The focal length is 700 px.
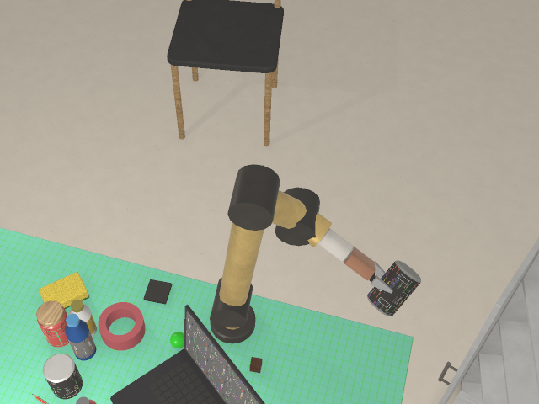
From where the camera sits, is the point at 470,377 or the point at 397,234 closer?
the point at 470,377

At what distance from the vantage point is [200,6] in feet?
9.690

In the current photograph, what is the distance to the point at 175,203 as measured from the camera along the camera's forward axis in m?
2.887

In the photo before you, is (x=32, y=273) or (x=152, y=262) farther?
(x=152, y=262)

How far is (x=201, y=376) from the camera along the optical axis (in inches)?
68.41

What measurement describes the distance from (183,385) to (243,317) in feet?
0.749

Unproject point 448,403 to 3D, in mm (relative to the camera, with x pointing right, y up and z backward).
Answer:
(615, -693, -2389)

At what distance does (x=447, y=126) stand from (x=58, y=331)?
2.099 meters

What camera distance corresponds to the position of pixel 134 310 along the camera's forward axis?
1.805 metres

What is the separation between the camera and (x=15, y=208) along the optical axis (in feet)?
9.356

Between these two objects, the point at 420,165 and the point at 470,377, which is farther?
the point at 420,165

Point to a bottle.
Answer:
(80, 337)

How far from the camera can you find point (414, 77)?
3394mm

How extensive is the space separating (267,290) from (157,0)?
1870 mm

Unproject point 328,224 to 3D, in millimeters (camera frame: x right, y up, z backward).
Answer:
(131, -50, -1556)

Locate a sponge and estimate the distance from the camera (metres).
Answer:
(65, 290), 1.850 metres

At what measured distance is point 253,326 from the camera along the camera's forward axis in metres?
1.809

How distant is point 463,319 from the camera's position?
8.494ft

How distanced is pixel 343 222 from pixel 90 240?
40.11 inches
